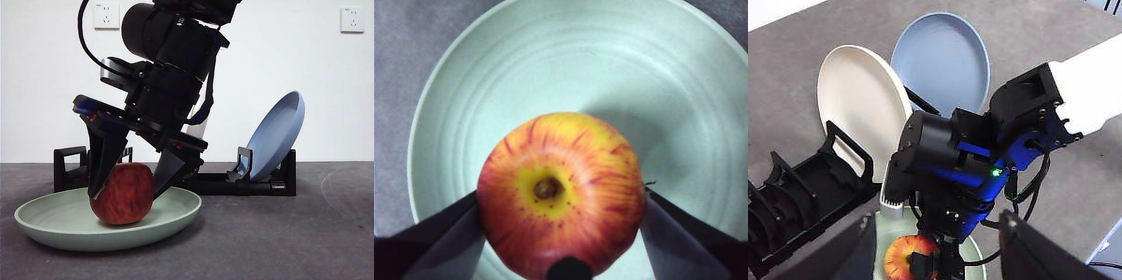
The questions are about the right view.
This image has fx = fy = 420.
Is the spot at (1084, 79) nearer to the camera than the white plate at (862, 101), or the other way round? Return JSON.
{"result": "spot at (1084, 79)"}
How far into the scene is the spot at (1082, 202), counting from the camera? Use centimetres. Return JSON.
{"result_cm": 63.6}
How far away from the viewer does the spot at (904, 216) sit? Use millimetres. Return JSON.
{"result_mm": 589}
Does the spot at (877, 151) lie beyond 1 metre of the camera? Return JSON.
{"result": false}
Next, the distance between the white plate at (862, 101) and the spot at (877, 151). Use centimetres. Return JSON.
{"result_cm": 7.6}
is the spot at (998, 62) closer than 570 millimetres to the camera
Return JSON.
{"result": false}
